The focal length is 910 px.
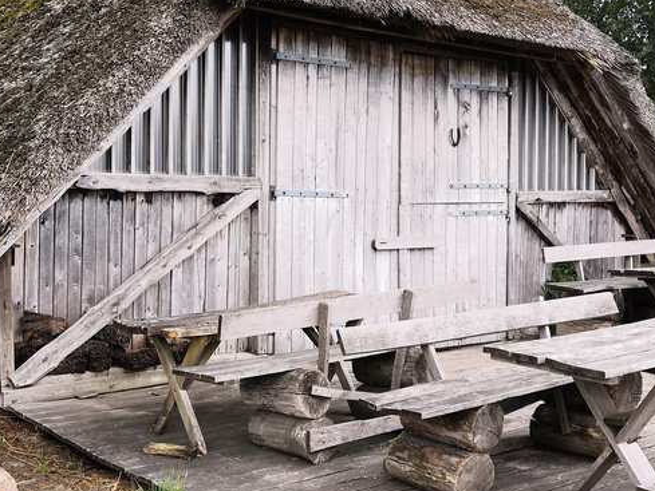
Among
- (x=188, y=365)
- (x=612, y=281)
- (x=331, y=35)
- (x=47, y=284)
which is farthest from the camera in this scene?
(x=612, y=281)

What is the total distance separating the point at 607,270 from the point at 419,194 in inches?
113

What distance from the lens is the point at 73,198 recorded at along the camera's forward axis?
6.60 metres

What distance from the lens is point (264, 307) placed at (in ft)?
18.6

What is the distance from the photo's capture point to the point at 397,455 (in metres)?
4.94

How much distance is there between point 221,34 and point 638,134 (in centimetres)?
485

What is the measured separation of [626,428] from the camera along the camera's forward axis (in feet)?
13.7

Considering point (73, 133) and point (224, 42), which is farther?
point (224, 42)

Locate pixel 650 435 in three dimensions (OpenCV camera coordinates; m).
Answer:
(2.07, 1.22, 5.88)

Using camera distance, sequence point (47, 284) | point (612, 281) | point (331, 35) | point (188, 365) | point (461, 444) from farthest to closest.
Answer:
point (612, 281) > point (331, 35) > point (47, 284) > point (188, 365) > point (461, 444)

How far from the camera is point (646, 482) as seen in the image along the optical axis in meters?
3.99

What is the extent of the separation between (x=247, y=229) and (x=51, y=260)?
1668mm

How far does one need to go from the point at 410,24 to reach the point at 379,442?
3643 millimetres

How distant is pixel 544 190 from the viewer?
9.88m

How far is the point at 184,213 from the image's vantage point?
719 cm

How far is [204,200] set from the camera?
24.0 feet

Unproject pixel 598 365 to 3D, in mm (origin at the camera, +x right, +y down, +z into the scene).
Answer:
(1131, 504, 3833)

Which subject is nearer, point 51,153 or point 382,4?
point 51,153

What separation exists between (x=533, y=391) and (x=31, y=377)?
3.45 m

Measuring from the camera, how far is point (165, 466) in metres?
5.14

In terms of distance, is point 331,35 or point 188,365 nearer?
point 188,365

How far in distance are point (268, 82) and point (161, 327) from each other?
9.28 ft

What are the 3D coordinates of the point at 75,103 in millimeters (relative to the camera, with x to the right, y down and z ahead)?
(-1612, -909, 5798)
